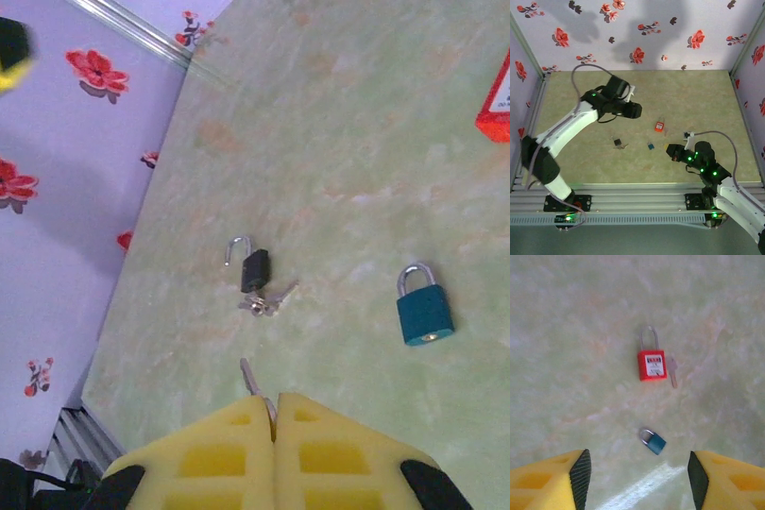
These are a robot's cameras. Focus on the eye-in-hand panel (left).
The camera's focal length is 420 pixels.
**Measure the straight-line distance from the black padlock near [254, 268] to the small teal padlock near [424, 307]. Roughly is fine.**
roughly 162 mm

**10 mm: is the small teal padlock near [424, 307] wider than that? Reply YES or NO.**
YES

